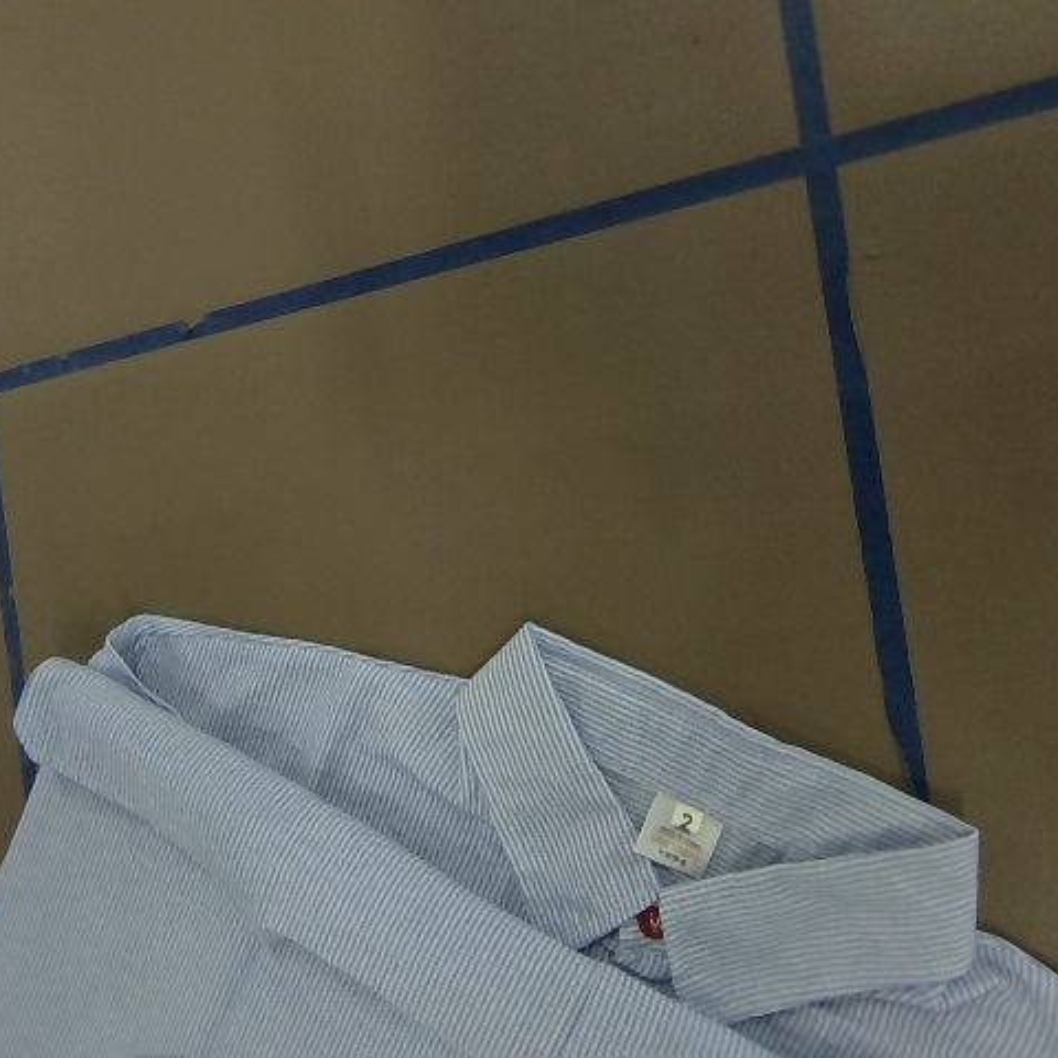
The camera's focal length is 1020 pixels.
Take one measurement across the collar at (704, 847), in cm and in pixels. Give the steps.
True size ≈ 9.3 cm
Edge pixels: (653, 960), (758, 732)
Size in pixels = √((758 - 653)² + (960 - 732)²) = 251 px
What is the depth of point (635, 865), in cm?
37.3
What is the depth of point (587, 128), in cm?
37.9
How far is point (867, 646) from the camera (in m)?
0.346
